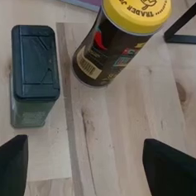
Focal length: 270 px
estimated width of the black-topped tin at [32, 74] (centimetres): 3.3
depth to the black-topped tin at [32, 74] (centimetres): 18.1
